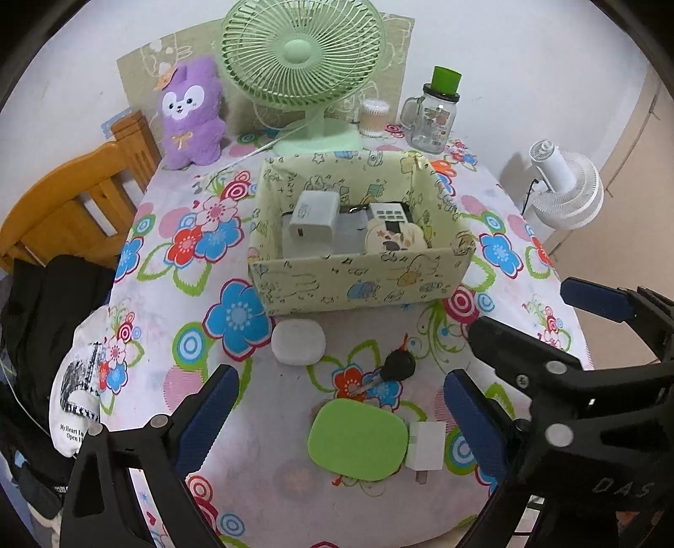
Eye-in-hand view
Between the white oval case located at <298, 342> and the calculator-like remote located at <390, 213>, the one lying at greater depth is the calculator-like remote.
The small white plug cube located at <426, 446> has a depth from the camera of 19 centimetres.
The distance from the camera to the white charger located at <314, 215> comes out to 25 centimetres.
